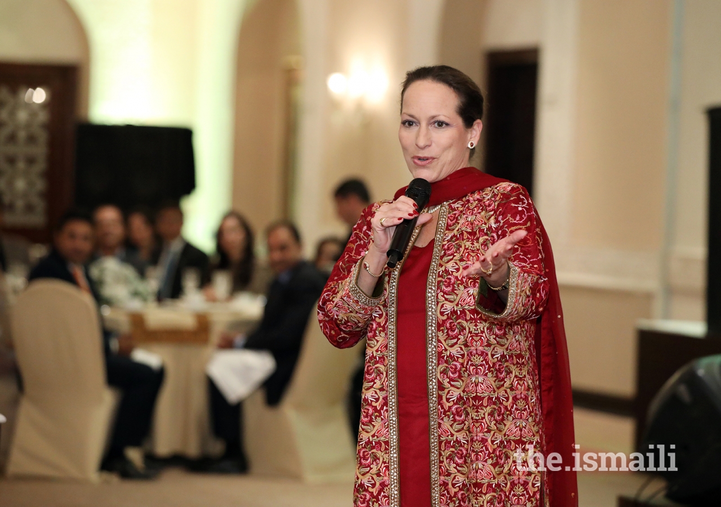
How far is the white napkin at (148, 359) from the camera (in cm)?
943.8
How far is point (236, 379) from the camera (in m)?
9.279
